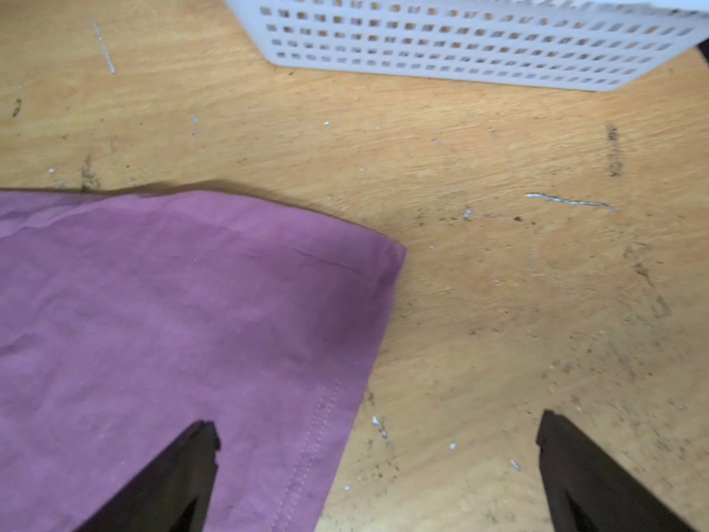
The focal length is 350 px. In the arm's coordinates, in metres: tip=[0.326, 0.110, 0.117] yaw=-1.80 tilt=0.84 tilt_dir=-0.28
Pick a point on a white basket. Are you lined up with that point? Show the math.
White basket: at (554, 5)
Where the gripper would land if lowered straight down: (356, 411)
Offset right in the image ≈ 0.098 m
Offset up in the image ≈ 0.187 m
Image right, in the arm's axes = (cos(yaw), sin(yaw)) = (cos(-1.80), sin(-1.80)) = (-0.227, -0.974)
Image up, in the arm's axes = (-sin(yaw), cos(yaw)) = (0.974, -0.227)
Move = offset right × image right + offset up × image up = 0.098 × (-0.227, -0.974) + 0.187 × (0.974, -0.227) = (0.160, -0.138) m
Target = tip + move = (0.326, 0.110) + (0.160, -0.138) = (0.486, -0.028) m
Distance to move = √(0.160² + (-0.138)²) = 0.211 m
Lined up (within 0.02 m)? 0.211 ≥ 0.02, so no
